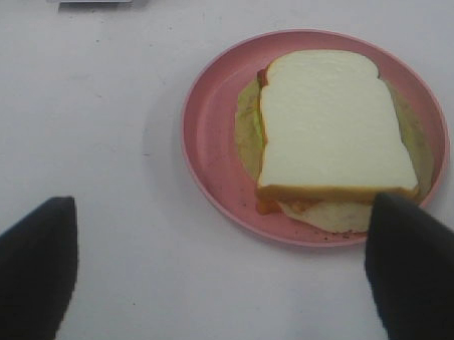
Is the sandwich seen at (331, 131) located on the left relative to the gripper in this image? Return a boolean.

False

How far must you still advance to be level with the round pink plate seen at (203, 131)?

Around 287 mm

Sideways distance, fingertips to the round pink plate seen at (203, 131)?

10 mm to the left

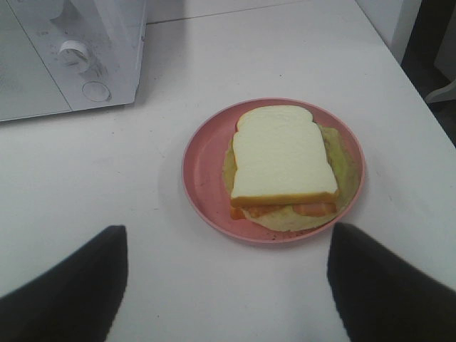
Is the round pink plate seen at (201, 167) located on the left relative to the gripper in this image? Return a boolean.

True

How far must you still advance to be level with the round pink plate seen at (201, 167)?

Around 311 mm

Sideways distance, fingertips to the sandwich seen at (281, 153)?

65 mm to the right

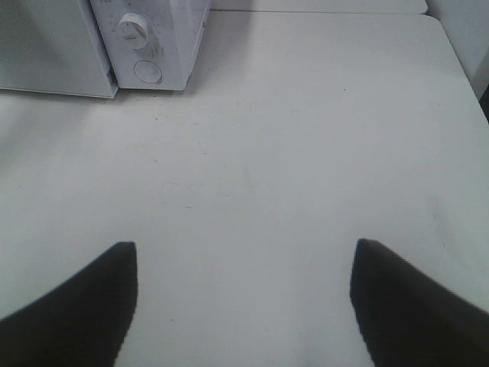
Is the microwave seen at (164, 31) located on the left relative to the gripper in this image? Return a boolean.

True

How far must you still advance to be level with the microwave?

Around 388 mm

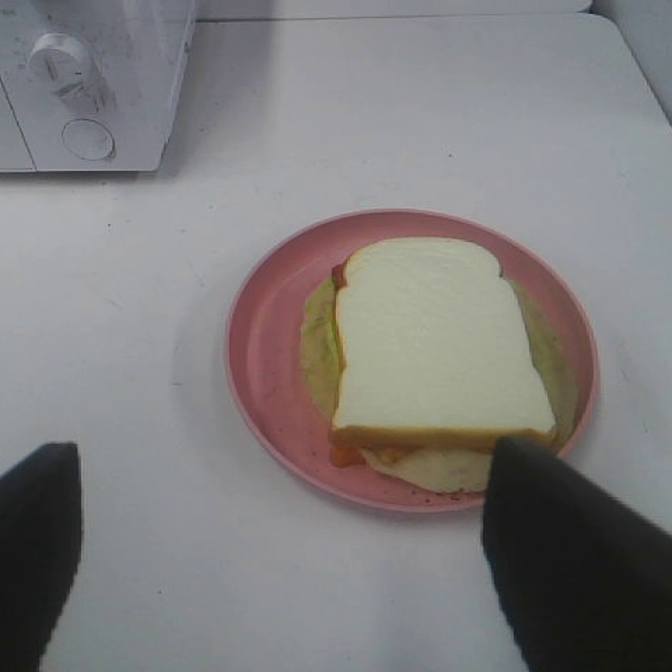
Is the sandwich seen at (441, 342) located on the left relative to the gripper in this image? Return a boolean.

False

How far must you still advance to be level with the round pink plate seen at (262, 350)?

Around 288 mm

